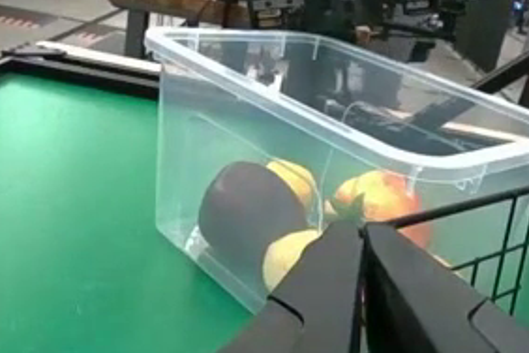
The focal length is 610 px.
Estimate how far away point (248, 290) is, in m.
0.378
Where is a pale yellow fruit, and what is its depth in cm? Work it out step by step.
Pixel: (295, 173)
Edges: (279, 160), (314, 197)
Apparent size = √((314 - 279)² + (197 - 160)²) = 51 px
True size ≈ 2.8 cm
Depth = focal length × true size / apparent size = 610 × 2.8 / 51 = 33.5 cm
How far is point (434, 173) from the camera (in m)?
0.277
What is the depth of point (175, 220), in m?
0.436
